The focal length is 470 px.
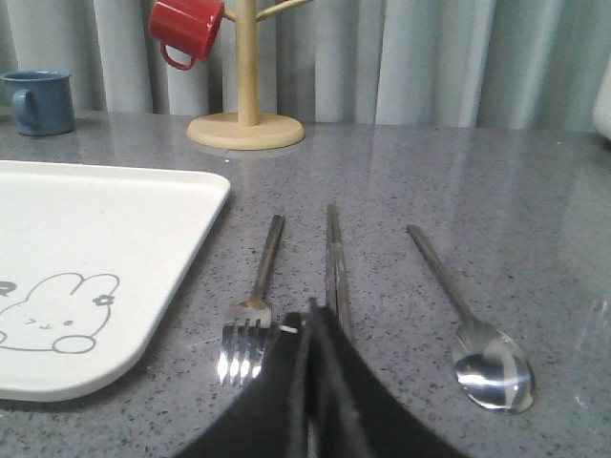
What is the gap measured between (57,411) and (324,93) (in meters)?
0.563

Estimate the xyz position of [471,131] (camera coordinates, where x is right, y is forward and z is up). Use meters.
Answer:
(0.240, 0.674, 0.124)

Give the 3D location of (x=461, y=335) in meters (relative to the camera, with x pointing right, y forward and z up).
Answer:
(0.083, 0.247, -0.061)

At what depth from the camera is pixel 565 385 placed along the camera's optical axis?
224 millimetres

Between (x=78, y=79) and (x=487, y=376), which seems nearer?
(x=487, y=376)

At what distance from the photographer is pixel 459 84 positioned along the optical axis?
0.665m

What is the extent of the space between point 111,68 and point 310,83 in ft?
0.950

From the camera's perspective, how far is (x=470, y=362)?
0.228 m

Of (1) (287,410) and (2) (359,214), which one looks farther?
(2) (359,214)

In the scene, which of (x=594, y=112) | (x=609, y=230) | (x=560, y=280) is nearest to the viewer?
(x=560, y=280)

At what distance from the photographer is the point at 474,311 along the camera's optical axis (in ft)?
0.901

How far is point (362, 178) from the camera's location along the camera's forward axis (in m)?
0.474

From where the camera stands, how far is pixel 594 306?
28.3cm

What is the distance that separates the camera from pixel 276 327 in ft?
0.831

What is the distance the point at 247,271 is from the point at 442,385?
13.9 centimetres

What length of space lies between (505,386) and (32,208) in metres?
0.361

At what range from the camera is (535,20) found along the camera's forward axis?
0.623m

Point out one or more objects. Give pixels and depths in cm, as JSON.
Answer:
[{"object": "fork", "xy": [255, 310], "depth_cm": 25.4}, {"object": "spoon", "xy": [473, 329], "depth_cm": 24.3}, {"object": "tray", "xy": [95, 229], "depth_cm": 35.1}]
